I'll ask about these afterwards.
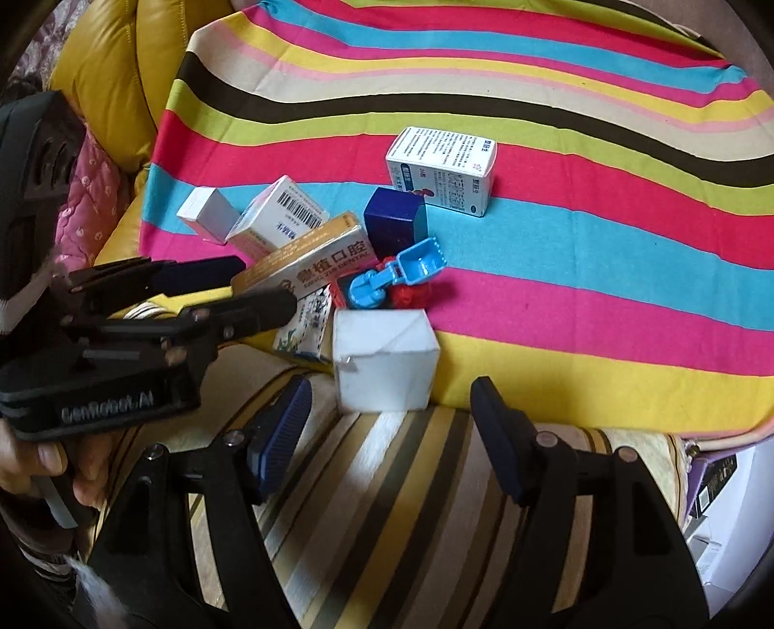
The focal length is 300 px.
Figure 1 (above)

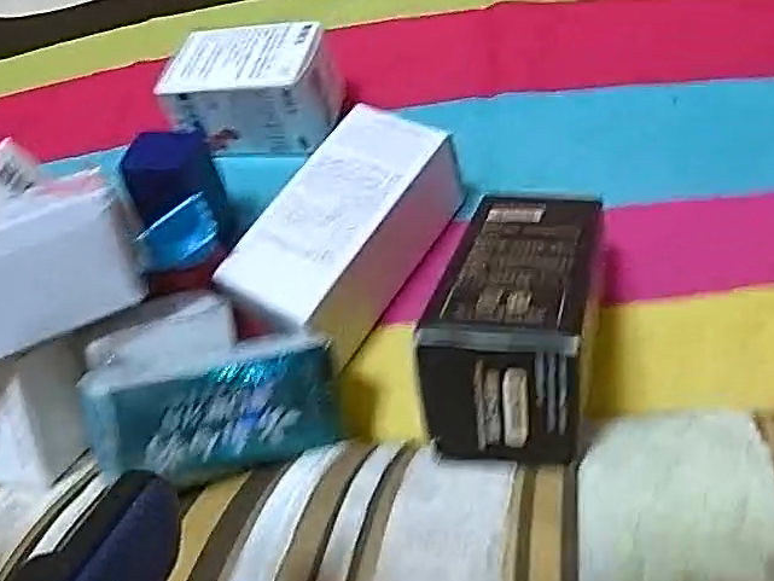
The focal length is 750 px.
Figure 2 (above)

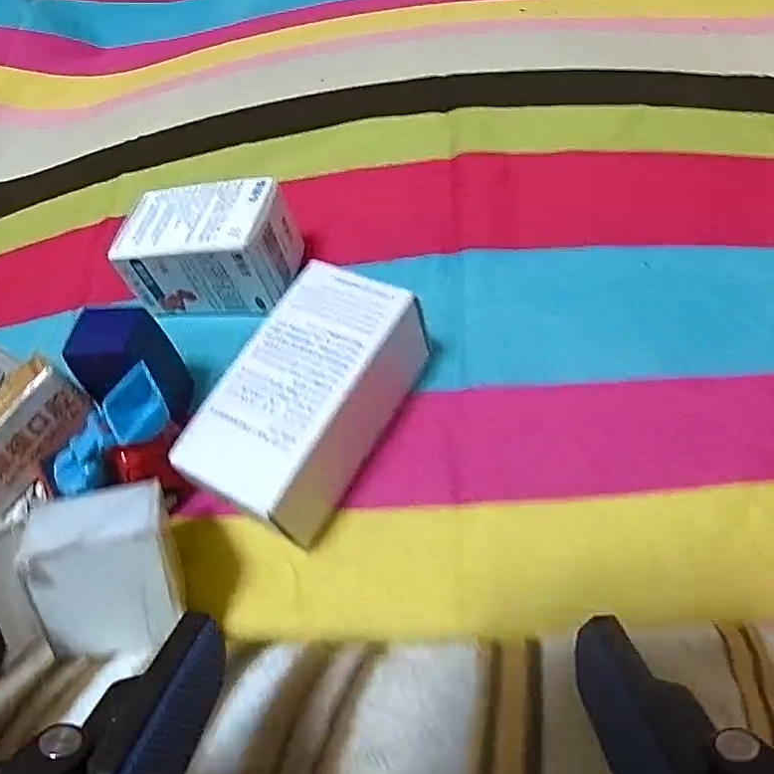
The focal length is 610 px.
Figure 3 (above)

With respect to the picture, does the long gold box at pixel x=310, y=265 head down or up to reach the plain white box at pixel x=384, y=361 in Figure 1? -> down
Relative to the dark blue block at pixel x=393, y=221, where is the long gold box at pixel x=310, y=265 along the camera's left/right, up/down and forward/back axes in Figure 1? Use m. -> 0.042 to the left, 0.022 down, 0.001 back
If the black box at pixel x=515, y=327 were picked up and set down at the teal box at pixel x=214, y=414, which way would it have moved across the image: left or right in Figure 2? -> left
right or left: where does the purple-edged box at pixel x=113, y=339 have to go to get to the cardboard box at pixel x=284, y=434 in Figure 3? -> right
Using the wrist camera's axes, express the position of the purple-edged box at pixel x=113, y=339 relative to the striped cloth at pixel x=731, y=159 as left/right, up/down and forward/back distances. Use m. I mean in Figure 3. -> 0.251 to the left, 0.104 down, 0.056 back
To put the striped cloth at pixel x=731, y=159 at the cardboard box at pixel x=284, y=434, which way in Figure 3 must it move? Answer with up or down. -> down
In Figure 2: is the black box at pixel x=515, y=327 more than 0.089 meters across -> nope
